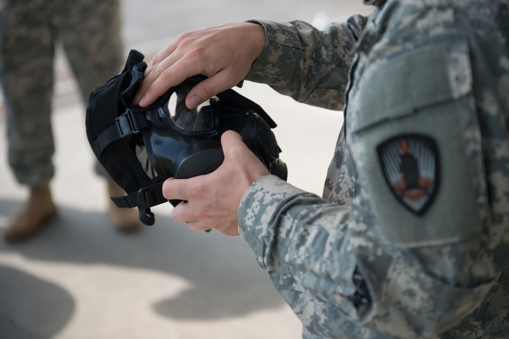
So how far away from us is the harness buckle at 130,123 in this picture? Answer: I'd say 41.0 in.
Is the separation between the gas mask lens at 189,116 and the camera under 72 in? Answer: Yes
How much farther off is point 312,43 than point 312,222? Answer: About 11.8 in further away.
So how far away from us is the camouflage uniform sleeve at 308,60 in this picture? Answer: I'd say 44.5 in.
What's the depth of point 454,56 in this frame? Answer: Depth: 28.4 in.
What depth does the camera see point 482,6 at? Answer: I'd estimate 29.1 in.
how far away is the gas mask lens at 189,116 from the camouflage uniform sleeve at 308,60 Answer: Approximately 8.2 in.
